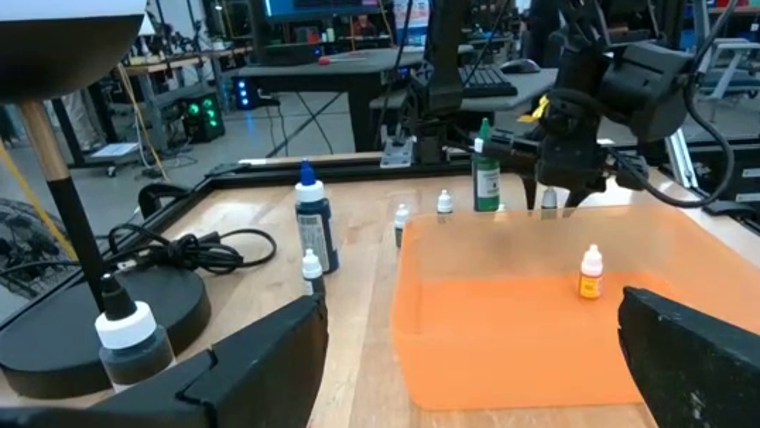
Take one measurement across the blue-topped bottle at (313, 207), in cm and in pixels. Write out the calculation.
Actual size ≈ 11.4 cm
Edges: (306, 159), (322, 268)
Size in pixels = √((322 − 306)² + (268 − 159)²) = 110 px
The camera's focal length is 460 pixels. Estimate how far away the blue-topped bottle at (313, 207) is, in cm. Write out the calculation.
Depth = focal length × actual size / size in pixels = 460 × 11.4 / 110 = 47.7 cm
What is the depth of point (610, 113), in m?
0.412
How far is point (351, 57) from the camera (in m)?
1.291
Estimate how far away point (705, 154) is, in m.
0.696
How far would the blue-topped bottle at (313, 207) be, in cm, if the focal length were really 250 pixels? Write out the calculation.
Depth = focal length × actual size / size in pixels = 250 × 11.4 / 110 = 25.9 cm
